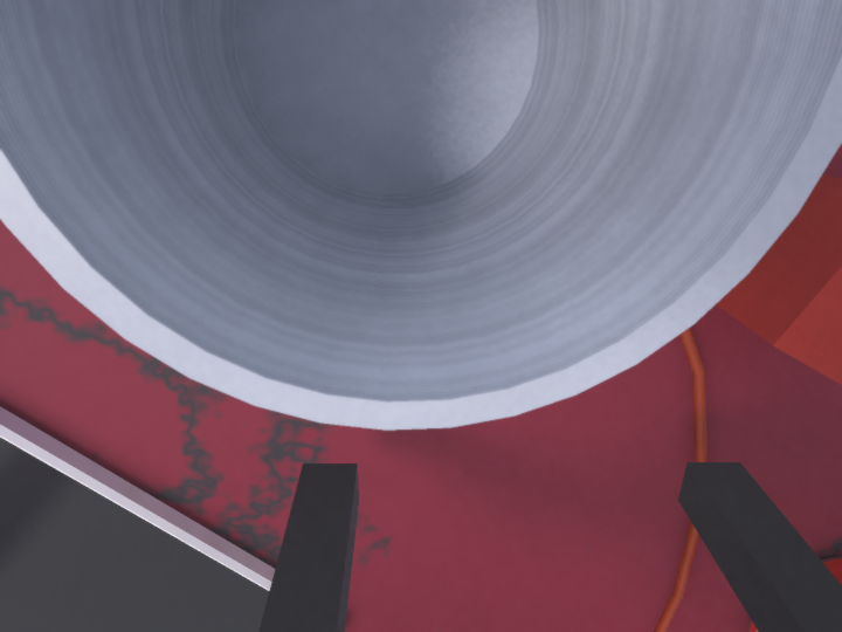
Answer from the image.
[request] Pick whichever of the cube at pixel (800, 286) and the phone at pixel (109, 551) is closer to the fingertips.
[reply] The cube
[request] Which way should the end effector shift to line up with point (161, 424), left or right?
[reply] Left
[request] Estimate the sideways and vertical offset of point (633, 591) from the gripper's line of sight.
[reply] 2 in to the right, then 3 in down
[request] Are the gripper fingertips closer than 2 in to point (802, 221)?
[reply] No
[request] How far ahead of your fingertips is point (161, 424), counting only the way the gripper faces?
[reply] 1 in
